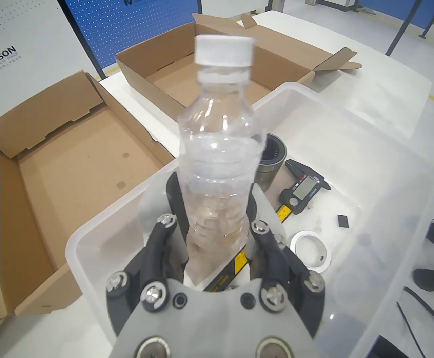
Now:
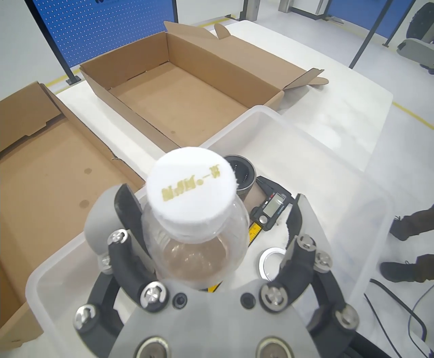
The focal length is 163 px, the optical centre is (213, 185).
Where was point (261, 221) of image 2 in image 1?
[291, 203]
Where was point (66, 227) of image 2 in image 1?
[104, 201]
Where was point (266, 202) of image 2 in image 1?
[297, 184]
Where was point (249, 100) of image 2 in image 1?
[278, 85]
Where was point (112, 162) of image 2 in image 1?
[145, 144]
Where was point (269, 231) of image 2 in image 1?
[299, 214]
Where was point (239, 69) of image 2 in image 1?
[268, 53]
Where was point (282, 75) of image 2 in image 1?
[313, 58]
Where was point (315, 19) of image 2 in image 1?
[345, 11]
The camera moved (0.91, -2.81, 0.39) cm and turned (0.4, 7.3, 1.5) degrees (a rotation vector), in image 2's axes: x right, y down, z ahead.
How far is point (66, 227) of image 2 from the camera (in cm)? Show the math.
Same point in image 1: (104, 201)
Lens distortion: too large to triangulate
Depth ~ 21.3 cm
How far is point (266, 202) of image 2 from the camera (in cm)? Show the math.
Same point in image 1: (297, 184)
Lens distortion: small
Corrected for the turn = (297, 184) rotated by (-0.4, -7.3, -1.5) degrees = (272, 183)
Parallax in y = 183 - 202 = -19 px
Pixels from centre = 183 - 185 = -2 px
Depth = (focal length * move down - pixels from centre * move ahead) / parallax = (163 * (-2.81) - (-2) * 0.39) / (-19) = (-458.03 - (-0.78)) / (-19) = -457.25 / (-19) = 24.1 cm
